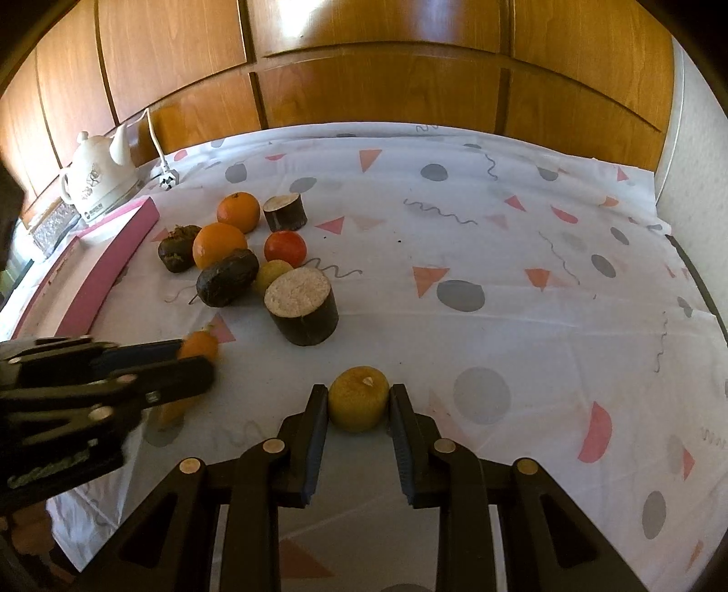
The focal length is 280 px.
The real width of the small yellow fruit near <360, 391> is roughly 2.4 centimetres.
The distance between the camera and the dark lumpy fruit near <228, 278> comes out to 14.2 centimetres.
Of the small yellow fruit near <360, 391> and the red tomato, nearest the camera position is the small yellow fruit.
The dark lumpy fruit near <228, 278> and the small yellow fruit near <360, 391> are 9.5 centimetres apart.
